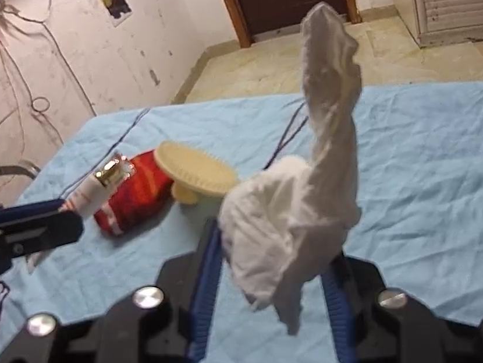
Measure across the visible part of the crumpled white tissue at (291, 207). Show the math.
Actual size ≈ 7.6 cm
Endpoints: (249, 304), (357, 61)
Apparent size = sqrt((357 - 249)^2 + (304 - 61)^2) = 266 px
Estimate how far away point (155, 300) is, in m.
0.075
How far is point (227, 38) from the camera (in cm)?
266.2
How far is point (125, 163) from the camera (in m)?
0.196
